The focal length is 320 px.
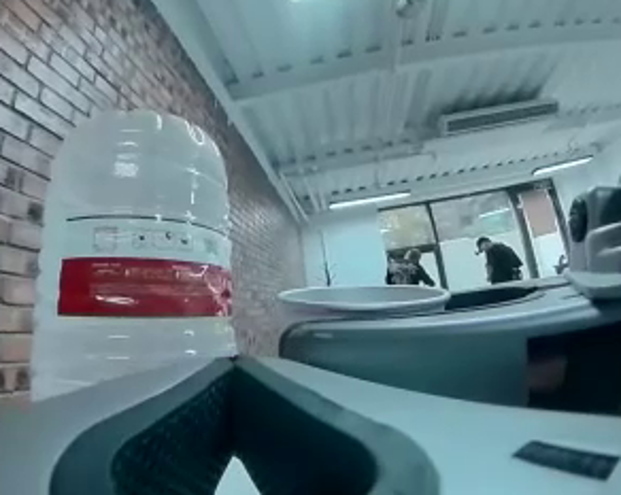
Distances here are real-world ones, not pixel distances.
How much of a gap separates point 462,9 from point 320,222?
3219 mm

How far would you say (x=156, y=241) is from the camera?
29.0 cm

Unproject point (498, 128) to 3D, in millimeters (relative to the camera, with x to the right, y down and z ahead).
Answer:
(2218, -1270, 3395)

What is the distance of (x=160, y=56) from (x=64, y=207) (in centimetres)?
132.9

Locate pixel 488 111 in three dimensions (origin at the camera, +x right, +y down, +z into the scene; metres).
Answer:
(2.026, -1.412, 3.244)

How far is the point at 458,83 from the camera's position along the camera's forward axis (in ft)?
9.68

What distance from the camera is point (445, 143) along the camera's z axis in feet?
11.96

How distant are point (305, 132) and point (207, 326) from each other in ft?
11.17

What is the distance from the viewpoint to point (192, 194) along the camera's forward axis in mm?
335

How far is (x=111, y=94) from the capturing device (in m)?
0.84

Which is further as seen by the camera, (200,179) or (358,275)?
(358,275)

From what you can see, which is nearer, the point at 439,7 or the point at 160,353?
the point at 160,353

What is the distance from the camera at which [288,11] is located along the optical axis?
182.9cm

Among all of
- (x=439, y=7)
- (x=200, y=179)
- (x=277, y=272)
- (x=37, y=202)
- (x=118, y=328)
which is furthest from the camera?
(x=277, y=272)

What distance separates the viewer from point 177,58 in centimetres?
138.1

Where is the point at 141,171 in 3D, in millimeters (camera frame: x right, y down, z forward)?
(-176, -77, 297)

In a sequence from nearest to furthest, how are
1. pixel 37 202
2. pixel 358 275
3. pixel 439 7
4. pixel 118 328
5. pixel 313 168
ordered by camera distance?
1. pixel 118 328
2. pixel 37 202
3. pixel 439 7
4. pixel 313 168
5. pixel 358 275

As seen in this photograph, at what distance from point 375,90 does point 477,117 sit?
1317 mm

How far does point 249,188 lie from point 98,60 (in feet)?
6.04

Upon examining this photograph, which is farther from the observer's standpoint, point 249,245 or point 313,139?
point 313,139

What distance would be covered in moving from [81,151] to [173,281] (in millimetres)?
181

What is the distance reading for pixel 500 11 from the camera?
2051 mm

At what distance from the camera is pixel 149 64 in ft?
3.59
